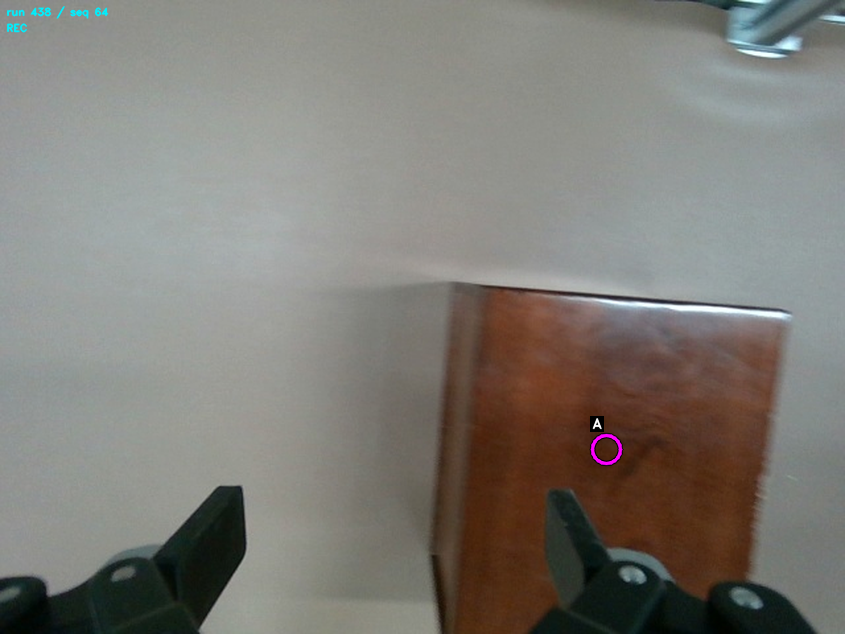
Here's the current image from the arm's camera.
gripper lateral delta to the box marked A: 15.8 centimeters right
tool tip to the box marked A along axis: 25.2 centimeters
